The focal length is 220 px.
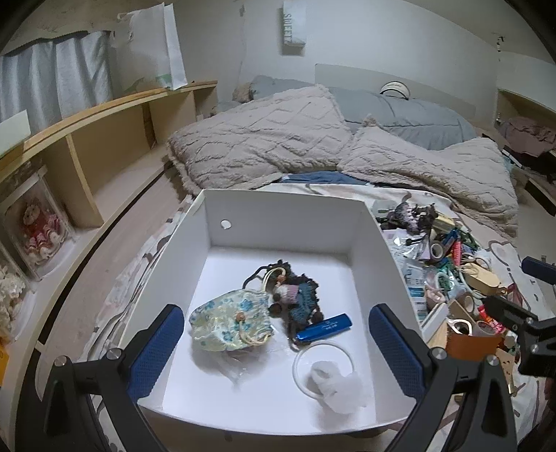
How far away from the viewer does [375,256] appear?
0.267 m

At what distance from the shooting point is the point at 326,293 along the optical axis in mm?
315

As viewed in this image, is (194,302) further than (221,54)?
No

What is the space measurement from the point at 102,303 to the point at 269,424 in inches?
12.30

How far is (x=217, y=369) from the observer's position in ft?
0.700

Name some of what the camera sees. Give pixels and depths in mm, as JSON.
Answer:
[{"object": "flowered pouch", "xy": [229, 320], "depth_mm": 232}, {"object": "container", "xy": [284, 212], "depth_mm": 339}, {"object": "blue stick", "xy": [324, 327], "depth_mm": 254}]

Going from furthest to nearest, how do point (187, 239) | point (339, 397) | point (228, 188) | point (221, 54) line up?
point (221, 54) → point (228, 188) → point (187, 239) → point (339, 397)

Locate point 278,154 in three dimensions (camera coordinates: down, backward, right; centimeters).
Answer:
(-20.1, -60.9, 0.3)

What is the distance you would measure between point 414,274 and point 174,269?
0.326 meters

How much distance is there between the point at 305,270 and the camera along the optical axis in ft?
1.146

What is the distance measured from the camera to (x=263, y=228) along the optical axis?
35.8 cm

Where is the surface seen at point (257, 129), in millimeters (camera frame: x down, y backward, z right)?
(-288, -620, -58)

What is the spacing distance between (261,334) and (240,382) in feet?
0.216

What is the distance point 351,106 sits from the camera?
0.802 metres

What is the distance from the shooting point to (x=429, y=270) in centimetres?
32.0

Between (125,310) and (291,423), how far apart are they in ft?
0.865

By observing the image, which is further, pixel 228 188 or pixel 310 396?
pixel 228 188

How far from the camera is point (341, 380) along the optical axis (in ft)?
0.596
